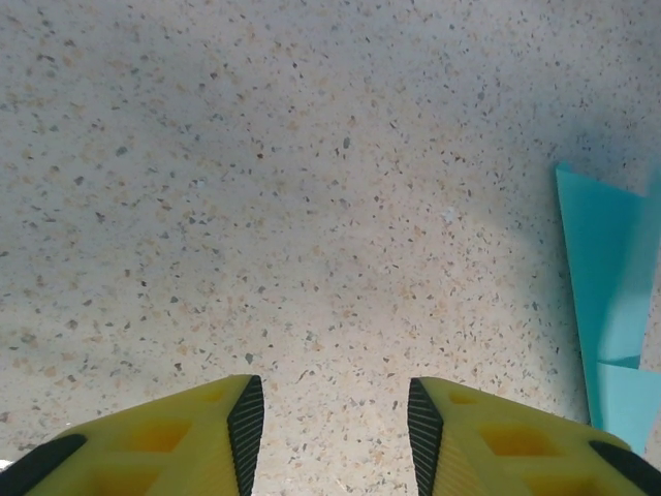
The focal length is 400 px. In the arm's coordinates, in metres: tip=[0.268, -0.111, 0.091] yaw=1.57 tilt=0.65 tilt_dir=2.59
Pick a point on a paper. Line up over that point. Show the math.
Paper: pixel (611, 224)
Spot straight below the gripper: (264, 341)
Error right in the image ≈ 0.205 m
Error up in the image ≈ 0.057 m
Image right, in the arm's axes = (cos(yaw), sin(yaw)) = (cos(1.57), sin(1.57)) = (0.001, 1.000)
Image up, in the arm's axes = (-sin(yaw), cos(yaw)) = (-1.000, 0.001)
Move = error right × image right + error up × image up = 0.205 × (0.001, 1.000) + 0.057 × (-1.000, 0.001) = (-0.057, 0.205) m
Target = tip + move = (0.268, -0.111) + (-0.057, 0.205) = (0.211, 0.094) m
Length of the move = √((-0.057)² + 0.205²) = 0.213 m
Lined up before moving (within 0.02 m)? 0.213 ≥ 0.02, so no
